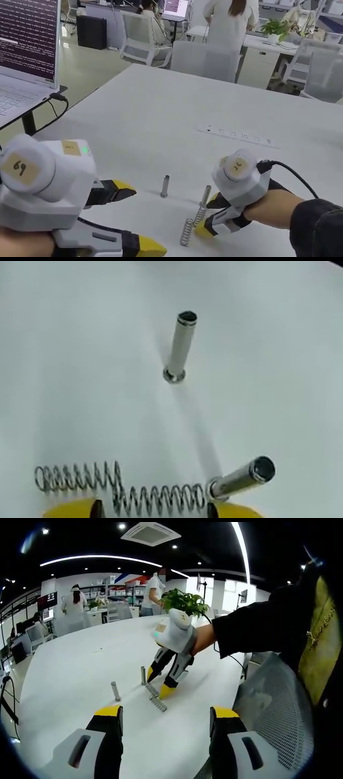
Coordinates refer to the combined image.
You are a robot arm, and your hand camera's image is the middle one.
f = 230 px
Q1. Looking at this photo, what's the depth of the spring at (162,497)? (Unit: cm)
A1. 12.6

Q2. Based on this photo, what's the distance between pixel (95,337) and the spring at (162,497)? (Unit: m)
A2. 0.142

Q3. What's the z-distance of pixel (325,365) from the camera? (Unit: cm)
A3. 22.2

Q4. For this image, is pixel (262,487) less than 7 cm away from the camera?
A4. no

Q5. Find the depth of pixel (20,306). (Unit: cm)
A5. 20.8

